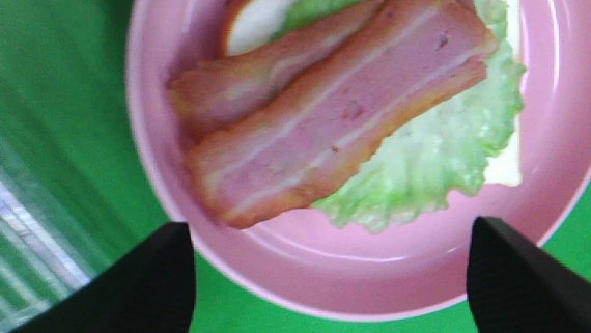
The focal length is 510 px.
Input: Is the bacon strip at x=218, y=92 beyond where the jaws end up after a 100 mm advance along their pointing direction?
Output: no
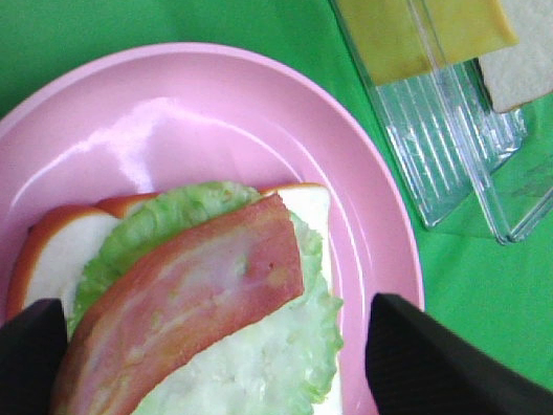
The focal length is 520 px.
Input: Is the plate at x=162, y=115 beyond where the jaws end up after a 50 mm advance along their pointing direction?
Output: yes
